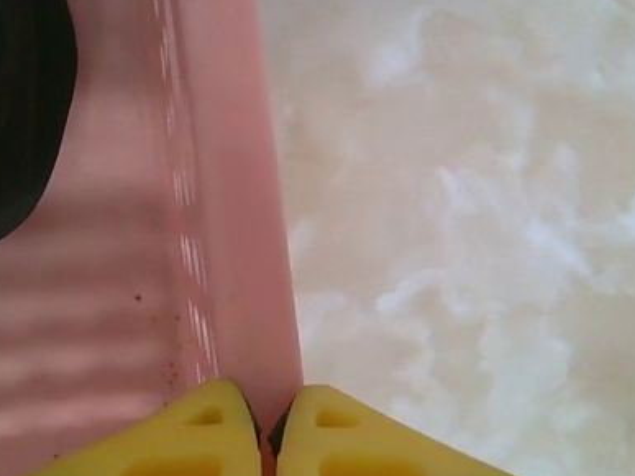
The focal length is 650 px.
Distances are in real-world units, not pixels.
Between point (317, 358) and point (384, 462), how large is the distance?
10.7cm

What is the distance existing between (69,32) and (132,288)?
6.7cm

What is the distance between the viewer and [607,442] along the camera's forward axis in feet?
0.653

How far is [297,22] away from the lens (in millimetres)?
176

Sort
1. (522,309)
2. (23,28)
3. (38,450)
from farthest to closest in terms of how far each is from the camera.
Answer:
(522,309) → (38,450) → (23,28)

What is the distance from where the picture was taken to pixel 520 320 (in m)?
0.192

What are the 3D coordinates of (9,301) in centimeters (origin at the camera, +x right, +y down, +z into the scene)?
(-7.8, 1.6, 15.9)

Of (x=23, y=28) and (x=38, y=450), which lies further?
(x=38, y=450)

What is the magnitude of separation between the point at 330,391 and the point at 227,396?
14 millimetres

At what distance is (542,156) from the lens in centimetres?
19.2

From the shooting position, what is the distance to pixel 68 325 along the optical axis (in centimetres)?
16.3

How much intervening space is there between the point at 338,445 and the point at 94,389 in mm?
109

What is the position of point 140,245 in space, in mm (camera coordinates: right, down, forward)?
(-46, 2, 167)

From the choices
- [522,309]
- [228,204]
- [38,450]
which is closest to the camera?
[228,204]

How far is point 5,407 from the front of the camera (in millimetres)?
160

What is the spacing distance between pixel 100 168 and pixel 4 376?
0.190 feet

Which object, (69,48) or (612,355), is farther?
(612,355)

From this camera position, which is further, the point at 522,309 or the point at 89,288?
the point at 522,309

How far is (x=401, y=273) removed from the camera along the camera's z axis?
184mm

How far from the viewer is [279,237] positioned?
87 mm

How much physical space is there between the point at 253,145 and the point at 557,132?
0.439ft

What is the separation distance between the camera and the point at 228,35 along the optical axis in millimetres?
84

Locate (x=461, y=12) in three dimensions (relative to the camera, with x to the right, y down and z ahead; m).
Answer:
(0.042, -0.065, 0.185)
